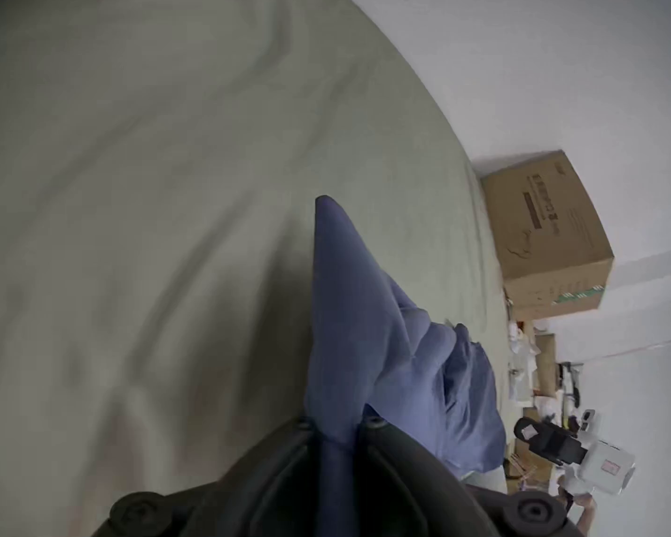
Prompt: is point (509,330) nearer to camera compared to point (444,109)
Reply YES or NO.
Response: YES

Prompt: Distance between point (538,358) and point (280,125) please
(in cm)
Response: 208.7cm

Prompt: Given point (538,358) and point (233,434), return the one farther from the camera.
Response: point (538,358)

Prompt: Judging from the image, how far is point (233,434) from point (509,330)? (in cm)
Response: 96.3cm

